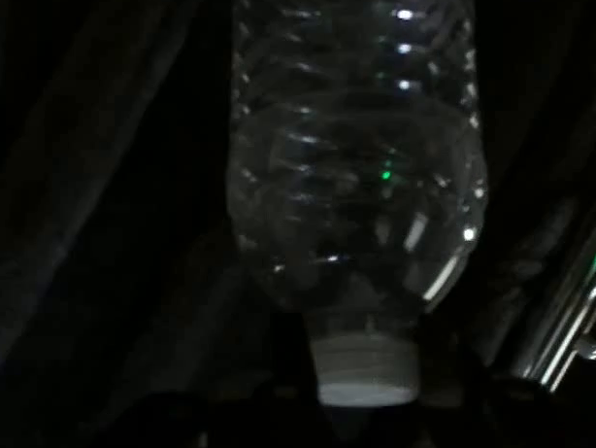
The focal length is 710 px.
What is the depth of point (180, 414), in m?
0.116
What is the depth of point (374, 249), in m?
0.151
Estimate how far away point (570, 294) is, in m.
0.278
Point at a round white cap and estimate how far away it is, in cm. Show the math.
Location: (368, 372)
Edge pixels: (361, 331), (370, 407)
Span in pixels = √((370 - 361)² + (407 - 331)²) = 77 px
Real span ≈ 1.7 cm
Depth = focal length · real span / span in pixels = 710 · 1.7 / 77 = 15.7 cm
